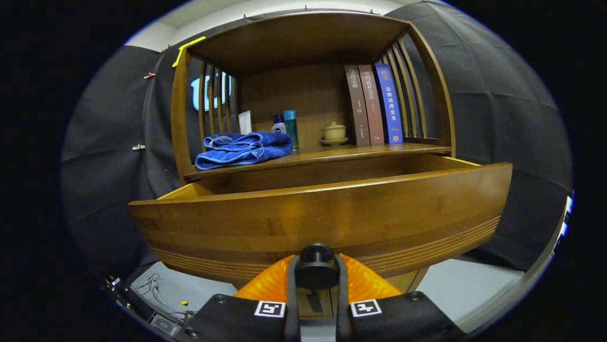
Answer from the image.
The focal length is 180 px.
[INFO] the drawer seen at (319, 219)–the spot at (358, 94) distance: 0.41 metres
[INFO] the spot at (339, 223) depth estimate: 0.14 metres
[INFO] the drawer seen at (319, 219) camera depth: 0.14 metres
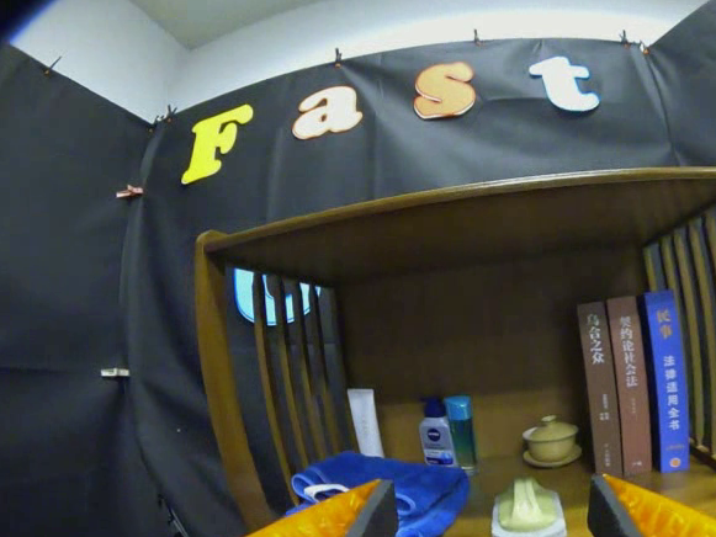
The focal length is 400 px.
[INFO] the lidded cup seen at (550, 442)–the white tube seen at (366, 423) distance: 0.28 metres
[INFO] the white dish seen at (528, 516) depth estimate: 0.28 metres
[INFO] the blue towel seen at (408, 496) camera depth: 0.35 metres
